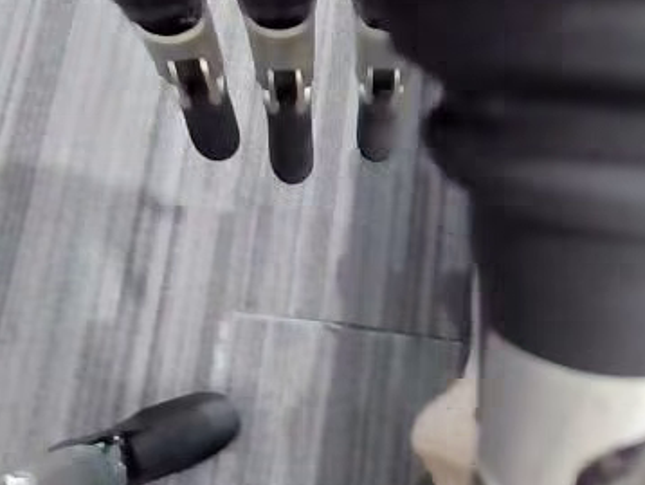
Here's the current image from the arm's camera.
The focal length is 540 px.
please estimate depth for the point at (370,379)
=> 25.6 inches
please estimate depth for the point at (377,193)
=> 27.6 inches
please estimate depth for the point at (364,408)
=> 25.2 inches
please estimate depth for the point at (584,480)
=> 2.8 inches
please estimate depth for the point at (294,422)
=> 24.1 inches
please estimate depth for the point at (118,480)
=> 20.4 inches
